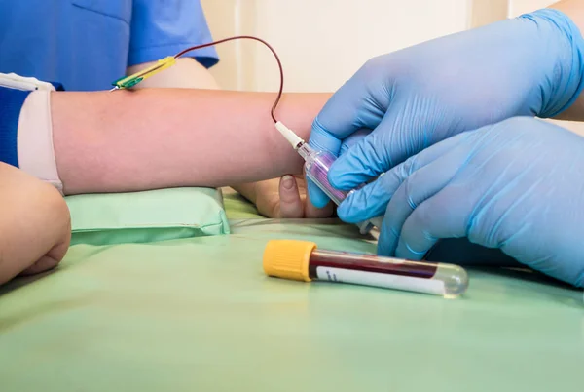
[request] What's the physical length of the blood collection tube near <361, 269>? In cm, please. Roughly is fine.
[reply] In real life, the blood collection tube near <361, 269> is about 10 cm long.
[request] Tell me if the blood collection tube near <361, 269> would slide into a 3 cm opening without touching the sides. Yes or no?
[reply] yes
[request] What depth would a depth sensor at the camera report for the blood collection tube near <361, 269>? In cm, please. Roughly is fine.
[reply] The range from the camera to the blood collection tube near <361, 269> is 39 cm.
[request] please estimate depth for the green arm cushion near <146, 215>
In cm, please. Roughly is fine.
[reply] The green arm cushion near <146, 215> appears at a camera distance of 50 cm.
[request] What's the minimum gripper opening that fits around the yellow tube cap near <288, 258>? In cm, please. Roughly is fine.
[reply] The breadth of the yellow tube cap near <288, 258> is about 2 cm.
